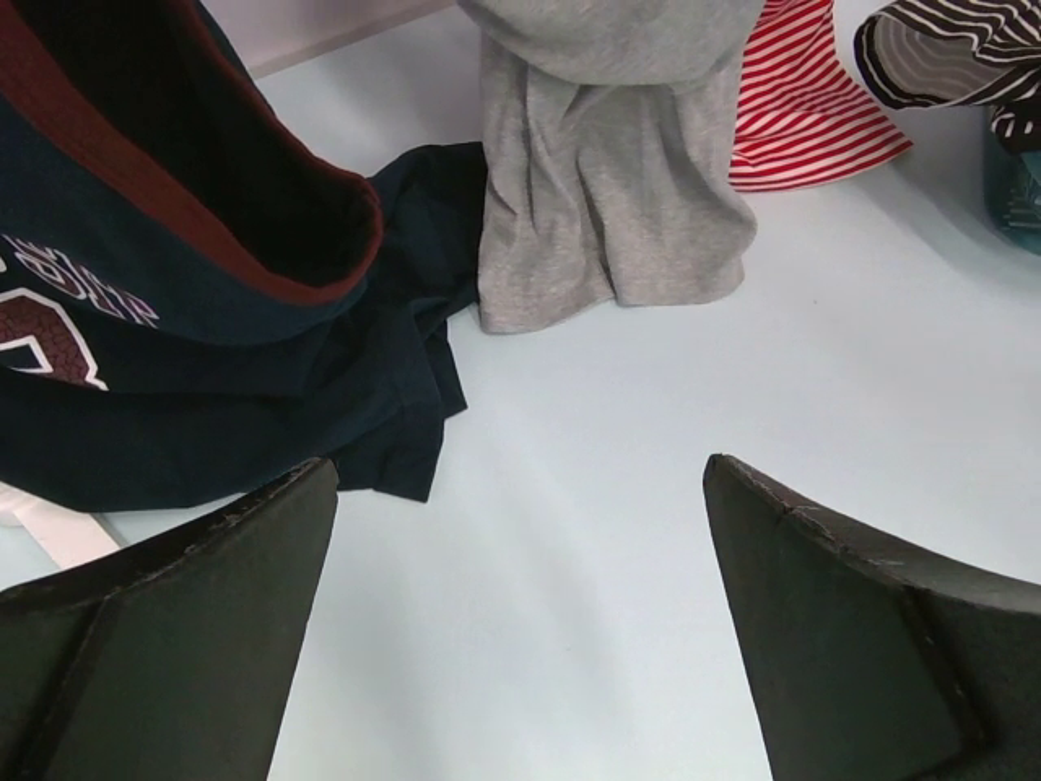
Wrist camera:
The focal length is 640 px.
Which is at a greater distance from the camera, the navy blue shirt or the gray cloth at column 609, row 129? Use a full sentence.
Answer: Of the pair the navy blue shirt and the gray cloth at column 609, row 129, the one farther out is the gray cloth.
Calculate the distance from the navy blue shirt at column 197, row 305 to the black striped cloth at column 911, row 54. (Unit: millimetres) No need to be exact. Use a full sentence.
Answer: Measured point to point, the navy blue shirt at column 197, row 305 and the black striped cloth at column 911, row 54 are 451mm apart.
